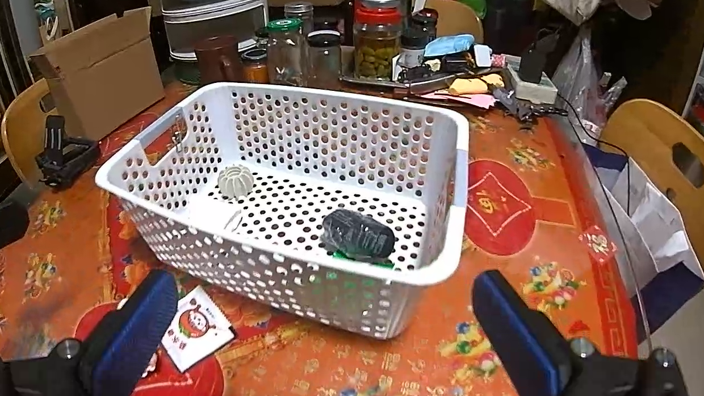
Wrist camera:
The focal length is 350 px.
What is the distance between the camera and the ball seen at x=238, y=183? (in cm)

40.0 centimetres

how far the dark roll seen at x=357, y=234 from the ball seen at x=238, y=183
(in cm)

16.4 centimetres

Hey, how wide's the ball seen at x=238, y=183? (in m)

0.044 metres

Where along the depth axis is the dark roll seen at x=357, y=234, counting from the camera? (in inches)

12.3 inches

